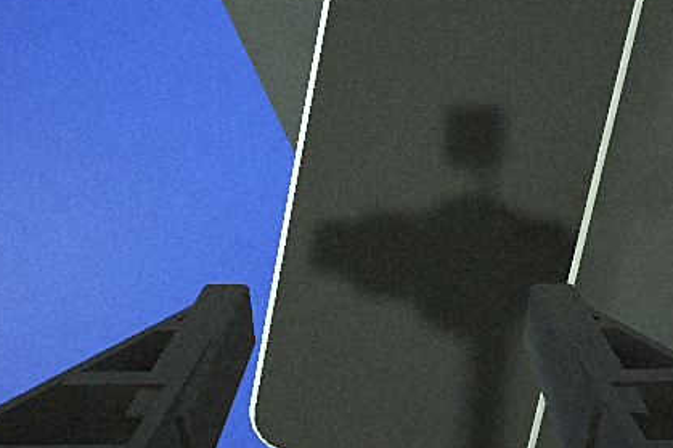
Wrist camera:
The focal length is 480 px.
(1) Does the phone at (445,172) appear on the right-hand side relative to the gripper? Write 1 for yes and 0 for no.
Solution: 1
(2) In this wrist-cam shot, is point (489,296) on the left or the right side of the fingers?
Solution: Right.
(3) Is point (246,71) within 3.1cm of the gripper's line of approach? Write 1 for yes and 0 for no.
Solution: 0
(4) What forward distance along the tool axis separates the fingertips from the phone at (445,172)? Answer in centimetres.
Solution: Approx. 3.2cm.
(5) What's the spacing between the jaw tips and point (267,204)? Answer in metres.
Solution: Approx. 0.057m.
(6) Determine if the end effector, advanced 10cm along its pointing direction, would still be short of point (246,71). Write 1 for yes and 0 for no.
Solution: 0
